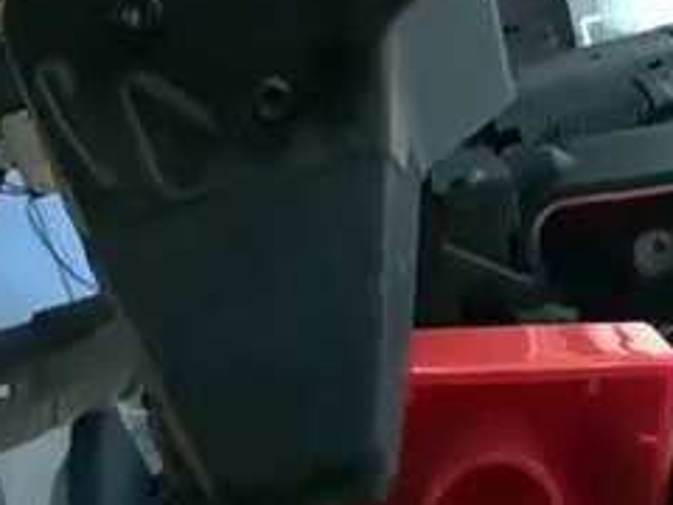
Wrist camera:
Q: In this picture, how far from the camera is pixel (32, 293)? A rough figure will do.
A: 395 centimetres
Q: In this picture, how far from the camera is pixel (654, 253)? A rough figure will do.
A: 16 centimetres
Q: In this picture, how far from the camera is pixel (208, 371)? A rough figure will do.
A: 7 centimetres
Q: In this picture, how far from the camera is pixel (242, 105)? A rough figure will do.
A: 11 centimetres
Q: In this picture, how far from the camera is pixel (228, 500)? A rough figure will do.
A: 7 centimetres
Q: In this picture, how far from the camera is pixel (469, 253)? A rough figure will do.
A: 16 centimetres
